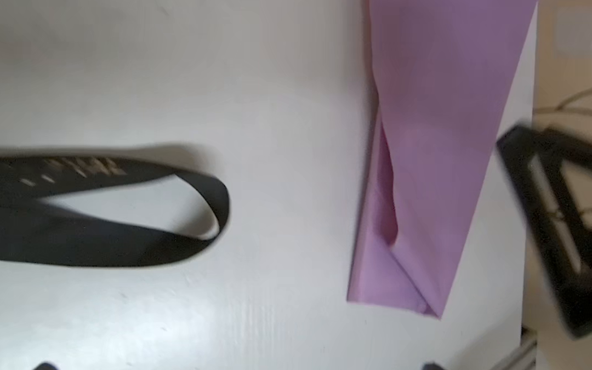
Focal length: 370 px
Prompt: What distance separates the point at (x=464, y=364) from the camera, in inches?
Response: 19.2 in

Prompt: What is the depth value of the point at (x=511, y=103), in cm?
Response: 51.5 cm

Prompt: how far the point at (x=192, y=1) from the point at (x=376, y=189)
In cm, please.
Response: 20.3 cm

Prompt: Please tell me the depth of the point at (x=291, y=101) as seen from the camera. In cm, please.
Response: 27.0 cm

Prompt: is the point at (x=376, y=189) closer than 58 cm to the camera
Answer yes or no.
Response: yes

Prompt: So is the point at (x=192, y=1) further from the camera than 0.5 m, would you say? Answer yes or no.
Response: no

